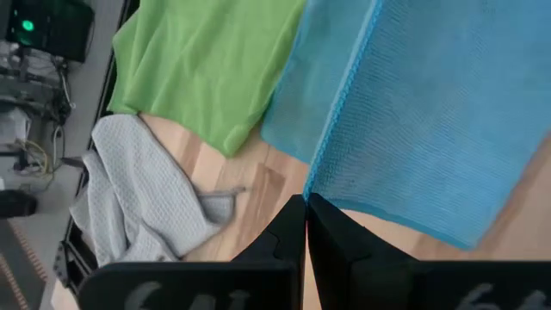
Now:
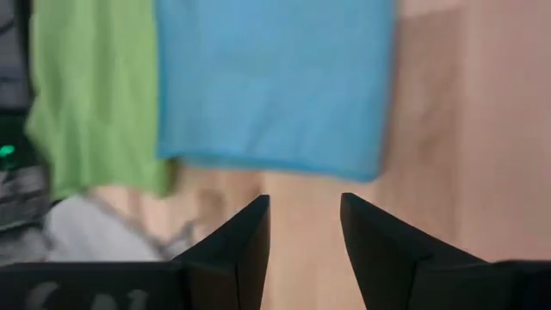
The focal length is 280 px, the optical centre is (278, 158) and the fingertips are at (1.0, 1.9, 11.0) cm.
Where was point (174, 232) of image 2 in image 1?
[219, 189]
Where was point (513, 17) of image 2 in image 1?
out of view
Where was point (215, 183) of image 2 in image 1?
[282, 166]
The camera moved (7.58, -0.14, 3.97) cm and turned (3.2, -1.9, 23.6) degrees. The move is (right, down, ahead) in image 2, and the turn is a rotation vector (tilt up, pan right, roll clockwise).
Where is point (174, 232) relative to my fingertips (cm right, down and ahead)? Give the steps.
In image 1: (219, 189)
Lens distortion: small
With the camera's turn undone = (219, 189) rotated by (-3.2, 1.9, -23.6) degrees = (248, 224)
Disparity in x = 248 − 174 = 74 px
Pixels from centre = 248 − 278 = -30 px
Depth = (focal length × move right − pixels from centre × move ahead) / disparity = (280 × 7.58 − (-30) × 3.97) / 74 = (2122.4 − (-119.1)) / 74 = 2241.5 / 74 = 30.3 cm
Right of the camera ≈ -11.3 cm
Down from the camera ≈ 8.2 cm
Offset = (right, down, depth) − fingertips = (-11.3, 8.2, 30.3) − (1.0, 1.9, 11.0) = (-12.3, 6.3, 19.3) cm
Is that point where the fingertips would close? no
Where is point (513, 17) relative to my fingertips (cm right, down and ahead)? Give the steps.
In image 1: out of view, so can't triangulate
Depth by eye ≈ 12.9 cm
Right of the camera ≈ 11.0 cm
Down from the camera ≈ -6.6 cm
Offset = (right, down, depth) − fingertips = (11.0, -6.6, 12.9) − (1.0, 1.9, 11.0) = (10.0, -8.5, 1.9) cm
Is that point where the fingertips would close? no
